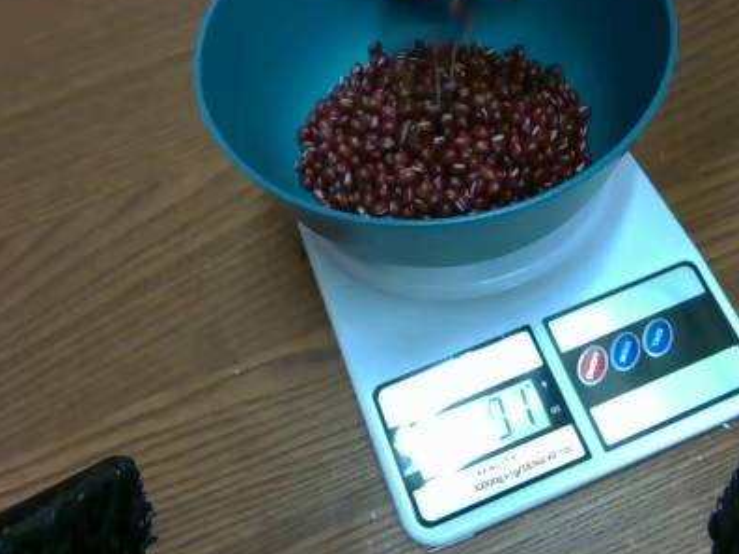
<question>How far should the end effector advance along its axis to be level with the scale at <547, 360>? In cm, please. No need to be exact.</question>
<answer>Around 13 cm to go.</answer>
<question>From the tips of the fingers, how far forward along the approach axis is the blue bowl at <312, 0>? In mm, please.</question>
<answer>Around 215 mm forward.</answer>
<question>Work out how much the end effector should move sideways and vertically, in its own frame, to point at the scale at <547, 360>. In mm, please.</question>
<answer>In the end effector's frame, pointing the fingers straight at the scale at <547, 360> calls for a shift of 41 mm right and 61 mm down.</answer>
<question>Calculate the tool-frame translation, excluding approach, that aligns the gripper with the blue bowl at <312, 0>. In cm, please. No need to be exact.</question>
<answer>The gripper should go 6 cm left and 7 cm up.</answer>
